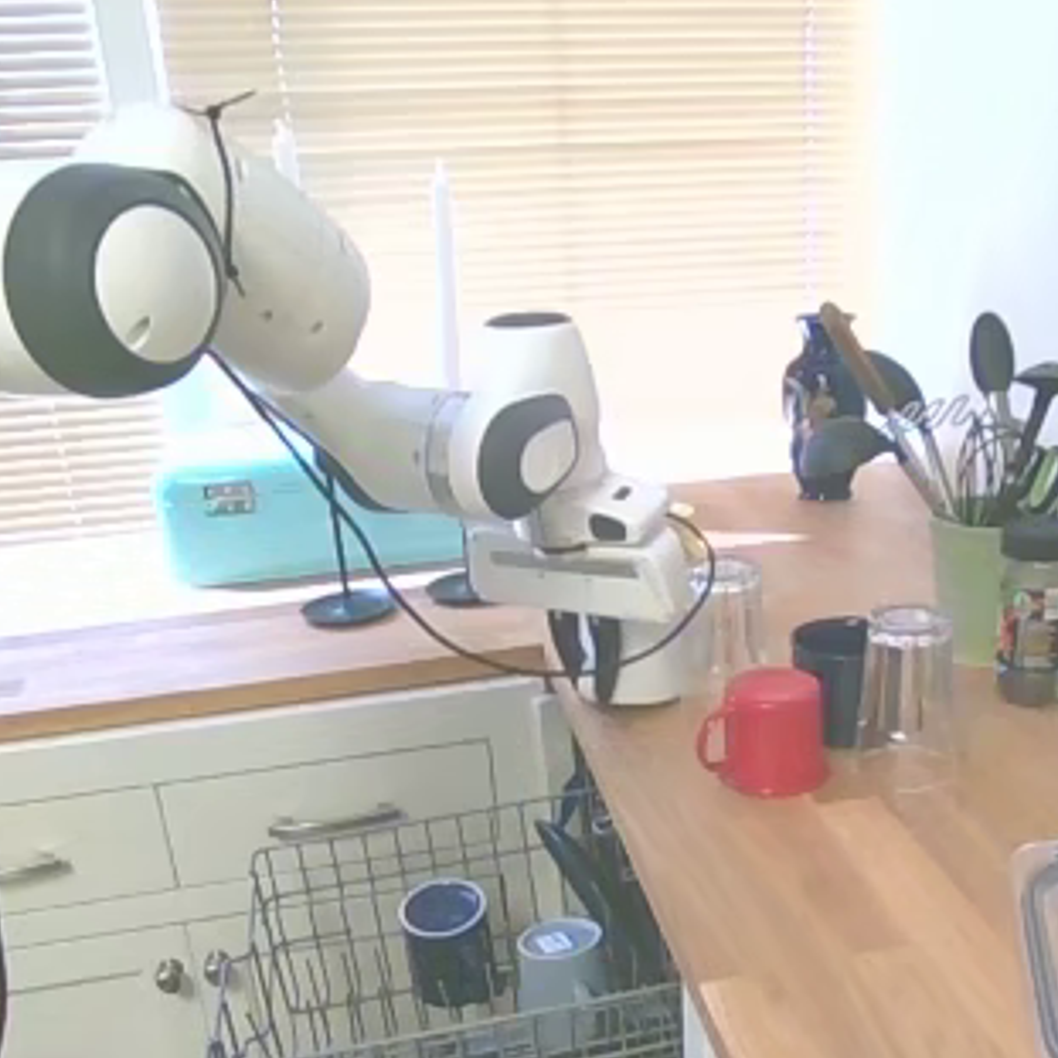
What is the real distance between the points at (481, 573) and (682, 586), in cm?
18.5
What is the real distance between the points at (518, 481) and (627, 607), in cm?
18.5
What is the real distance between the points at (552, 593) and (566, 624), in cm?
3.5
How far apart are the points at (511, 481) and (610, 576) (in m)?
0.167
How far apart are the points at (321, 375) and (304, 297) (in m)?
0.059
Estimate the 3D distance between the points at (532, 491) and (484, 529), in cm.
17.1
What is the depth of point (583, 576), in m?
1.107
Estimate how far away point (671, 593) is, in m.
1.078
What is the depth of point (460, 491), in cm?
95.9
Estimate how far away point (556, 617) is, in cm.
115.6
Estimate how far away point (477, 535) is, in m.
1.137
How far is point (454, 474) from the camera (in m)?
0.954
